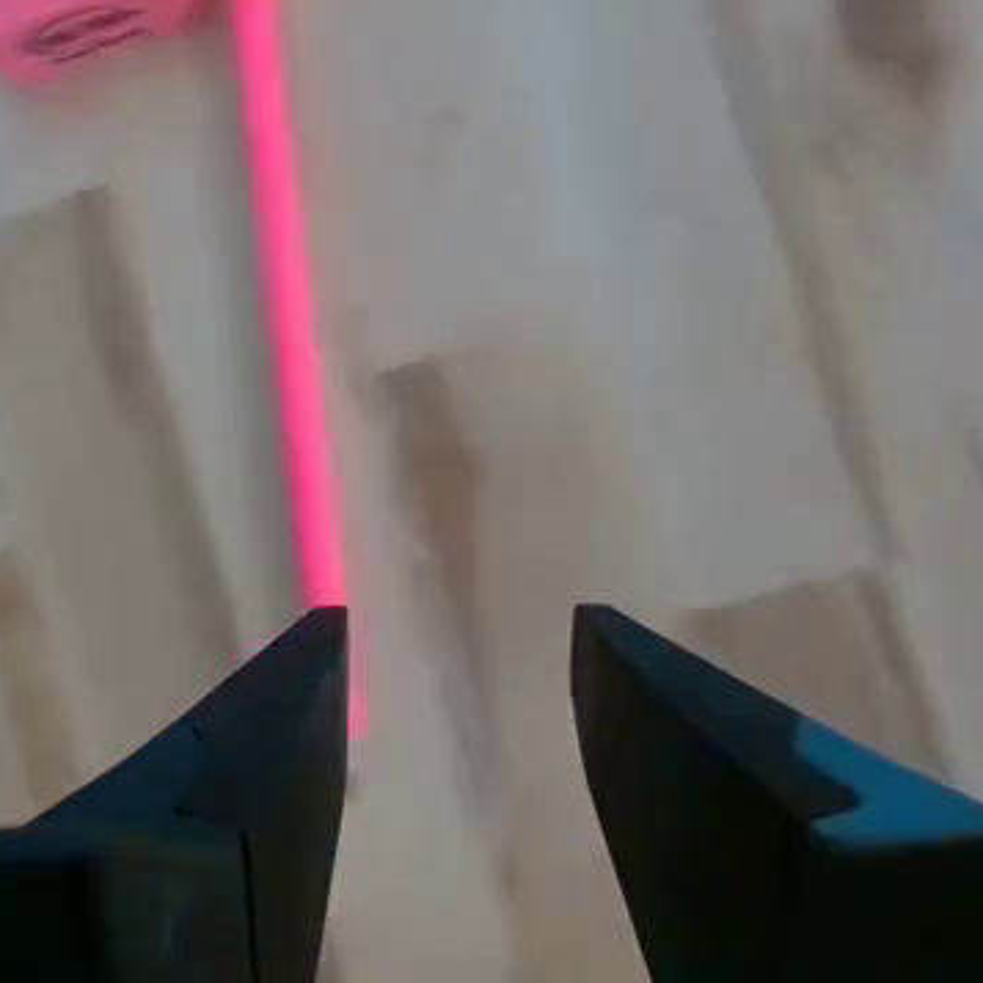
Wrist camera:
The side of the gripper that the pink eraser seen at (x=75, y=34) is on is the left.
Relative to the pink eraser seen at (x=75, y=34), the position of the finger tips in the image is lower.
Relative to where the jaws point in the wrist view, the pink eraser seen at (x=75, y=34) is 8.0 centimeters up.
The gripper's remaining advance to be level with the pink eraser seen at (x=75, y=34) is 11.0 centimeters.
